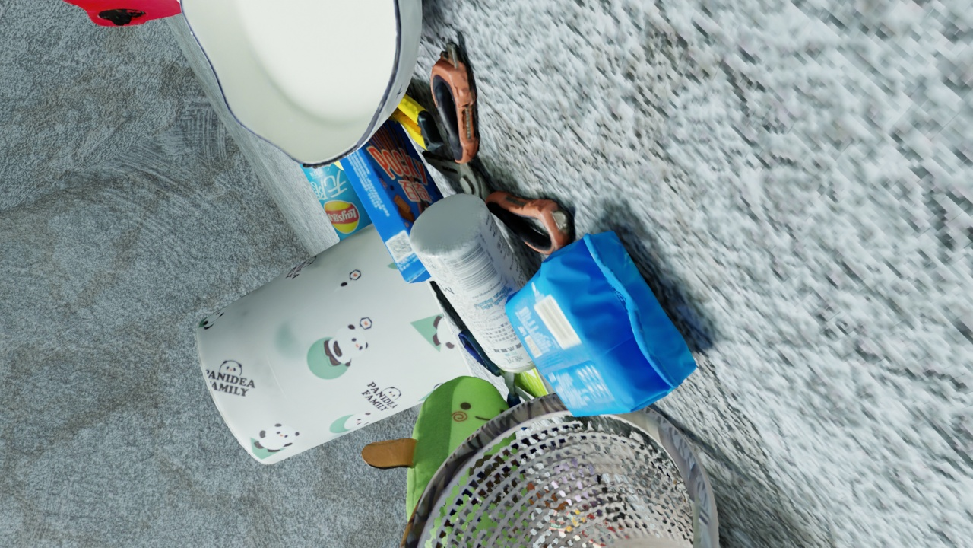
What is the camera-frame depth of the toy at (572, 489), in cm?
70.5
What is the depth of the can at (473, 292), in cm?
51.2
